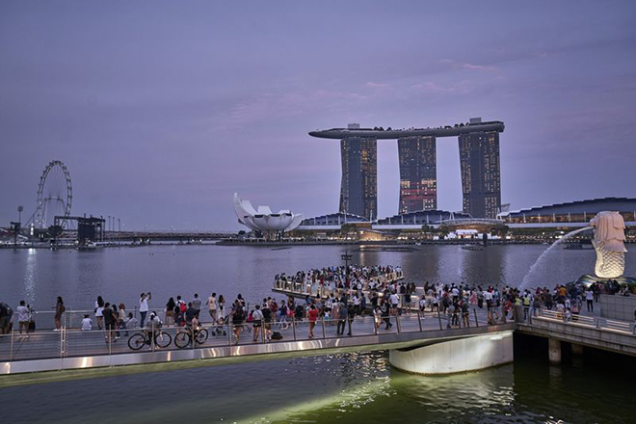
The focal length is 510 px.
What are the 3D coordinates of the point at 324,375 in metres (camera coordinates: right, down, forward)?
(0.25, 6.46, 20.34)

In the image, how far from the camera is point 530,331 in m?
20.5

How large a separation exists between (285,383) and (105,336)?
7.23 meters

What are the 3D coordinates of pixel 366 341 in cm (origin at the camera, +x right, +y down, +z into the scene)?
(157, 419, 1662)

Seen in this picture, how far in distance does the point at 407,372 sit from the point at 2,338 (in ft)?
45.4

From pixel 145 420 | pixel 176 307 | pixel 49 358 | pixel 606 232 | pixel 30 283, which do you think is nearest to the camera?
pixel 49 358

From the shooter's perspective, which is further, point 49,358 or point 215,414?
point 215,414

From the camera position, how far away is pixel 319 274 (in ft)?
149

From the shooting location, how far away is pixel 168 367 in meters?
14.5

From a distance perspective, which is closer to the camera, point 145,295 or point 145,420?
point 145,420

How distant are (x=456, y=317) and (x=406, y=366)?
294cm

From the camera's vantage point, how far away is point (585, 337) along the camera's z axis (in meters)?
18.5

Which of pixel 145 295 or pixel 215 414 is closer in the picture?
pixel 215 414

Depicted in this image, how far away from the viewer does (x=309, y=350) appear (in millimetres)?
15828

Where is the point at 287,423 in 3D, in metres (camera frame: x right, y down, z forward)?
(-0.90, 6.29, 15.29)

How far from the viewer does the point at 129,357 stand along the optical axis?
13477 mm

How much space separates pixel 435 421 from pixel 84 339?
1076cm

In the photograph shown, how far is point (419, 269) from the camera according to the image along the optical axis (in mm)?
77062

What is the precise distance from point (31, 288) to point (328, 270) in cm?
3346

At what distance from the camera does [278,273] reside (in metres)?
73.4

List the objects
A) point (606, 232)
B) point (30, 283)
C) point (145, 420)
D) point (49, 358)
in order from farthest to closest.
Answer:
point (30, 283), point (606, 232), point (145, 420), point (49, 358)

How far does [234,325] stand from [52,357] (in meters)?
4.80

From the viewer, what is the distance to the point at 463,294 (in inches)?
1012
